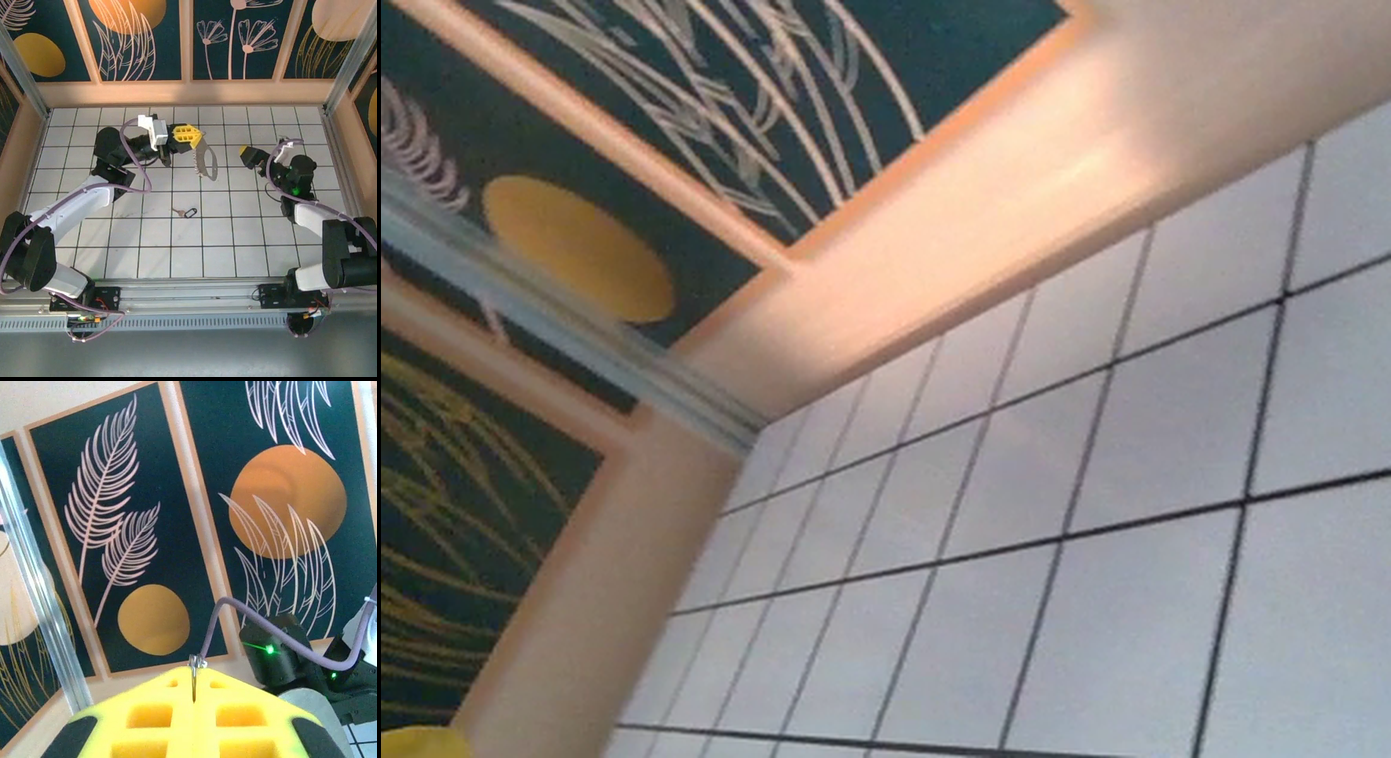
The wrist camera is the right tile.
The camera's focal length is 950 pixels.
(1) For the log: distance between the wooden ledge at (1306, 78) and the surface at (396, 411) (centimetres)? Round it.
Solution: 74 cm
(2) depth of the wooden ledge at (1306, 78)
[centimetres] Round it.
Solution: 45 cm
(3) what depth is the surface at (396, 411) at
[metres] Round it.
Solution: 0.82 m
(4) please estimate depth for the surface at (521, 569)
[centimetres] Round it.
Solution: 83 cm
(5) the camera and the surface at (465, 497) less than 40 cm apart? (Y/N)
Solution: N
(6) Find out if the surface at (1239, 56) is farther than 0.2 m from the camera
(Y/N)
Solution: Y
